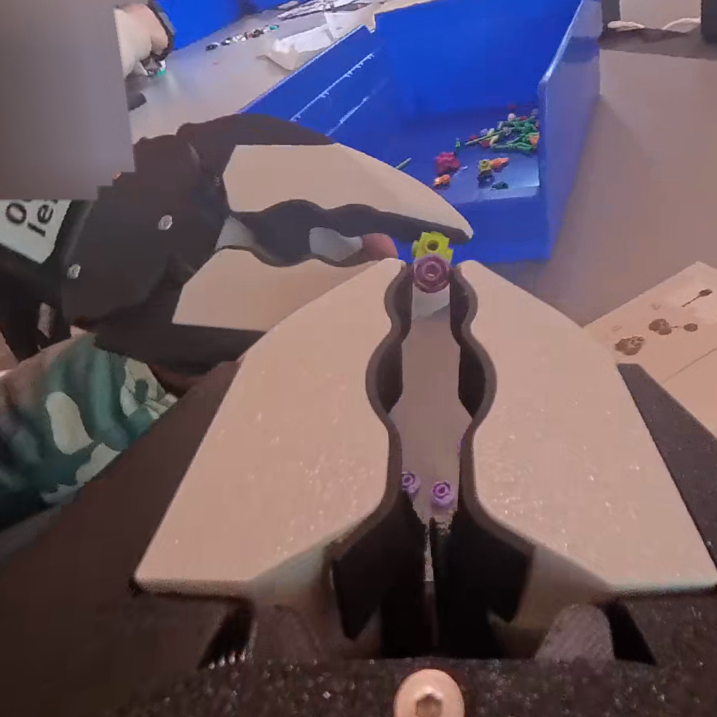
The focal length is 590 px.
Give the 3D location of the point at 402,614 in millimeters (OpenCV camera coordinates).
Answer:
(17, 82, 201)

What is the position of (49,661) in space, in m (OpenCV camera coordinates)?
(-0.029, 0.028, 0.065)

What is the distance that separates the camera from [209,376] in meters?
0.097

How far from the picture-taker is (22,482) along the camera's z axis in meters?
0.314

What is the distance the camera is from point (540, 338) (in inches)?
3.86

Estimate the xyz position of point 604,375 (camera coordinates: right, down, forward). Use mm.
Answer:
(40, 2, 89)

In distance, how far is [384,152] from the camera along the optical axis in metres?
0.522

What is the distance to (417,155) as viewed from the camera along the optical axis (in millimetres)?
496

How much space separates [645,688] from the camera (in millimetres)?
52

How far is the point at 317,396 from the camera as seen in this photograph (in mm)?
91

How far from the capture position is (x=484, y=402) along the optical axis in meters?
0.090

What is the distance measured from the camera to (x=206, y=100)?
2.612 ft
